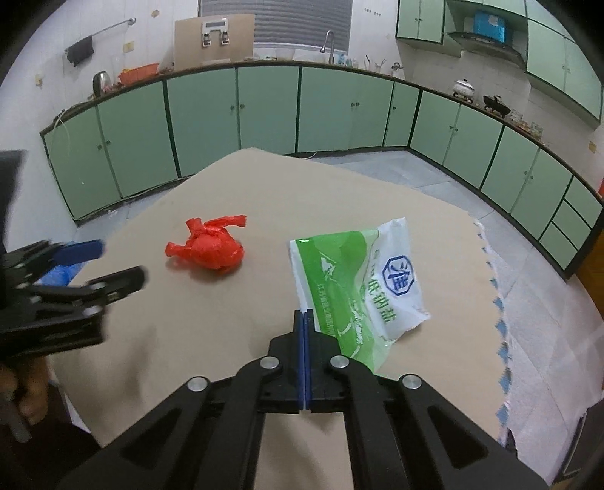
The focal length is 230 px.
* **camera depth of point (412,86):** 161.0cm
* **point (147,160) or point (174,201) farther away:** point (147,160)
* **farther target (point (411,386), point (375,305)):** point (375,305)
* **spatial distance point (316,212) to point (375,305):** 20.6cm
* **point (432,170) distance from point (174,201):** 227.4cm
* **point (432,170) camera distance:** 189.6cm
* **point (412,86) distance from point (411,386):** 252.0cm
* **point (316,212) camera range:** 33.2cm
